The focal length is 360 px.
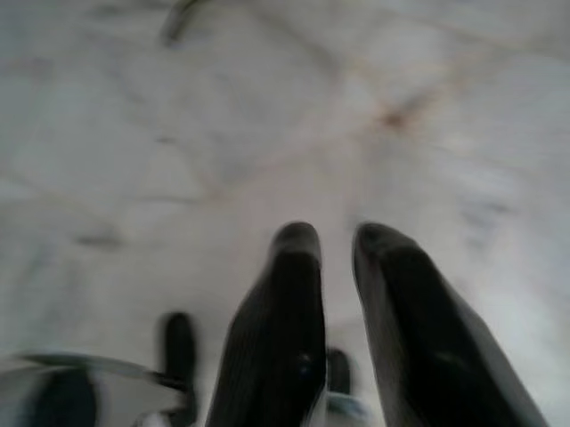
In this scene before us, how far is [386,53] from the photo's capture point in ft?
2.497

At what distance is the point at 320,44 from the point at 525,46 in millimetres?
437

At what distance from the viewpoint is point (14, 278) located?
2.561 feet

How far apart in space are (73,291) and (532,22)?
1.137 m

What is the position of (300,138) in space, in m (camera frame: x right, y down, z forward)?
(0.036, -0.147, 0.750)

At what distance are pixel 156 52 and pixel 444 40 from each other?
25.44 inches

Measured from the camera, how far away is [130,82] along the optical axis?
32.49 inches

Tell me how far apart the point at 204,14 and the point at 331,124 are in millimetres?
411

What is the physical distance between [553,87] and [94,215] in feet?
3.333

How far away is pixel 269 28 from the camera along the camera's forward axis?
0.808m

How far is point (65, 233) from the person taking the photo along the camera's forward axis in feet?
2.572

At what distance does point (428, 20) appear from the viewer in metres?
0.771

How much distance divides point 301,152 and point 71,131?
53.6 cm

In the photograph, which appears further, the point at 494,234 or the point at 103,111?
the point at 103,111

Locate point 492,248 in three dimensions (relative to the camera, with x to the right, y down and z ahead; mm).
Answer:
(356, 69, 606)

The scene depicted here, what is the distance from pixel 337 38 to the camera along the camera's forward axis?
781mm

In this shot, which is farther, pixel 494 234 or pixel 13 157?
pixel 13 157

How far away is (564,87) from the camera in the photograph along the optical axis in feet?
2.437

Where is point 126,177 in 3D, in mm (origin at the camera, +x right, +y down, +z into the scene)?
(-343, -68, 785)

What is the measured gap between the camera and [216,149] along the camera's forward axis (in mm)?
769
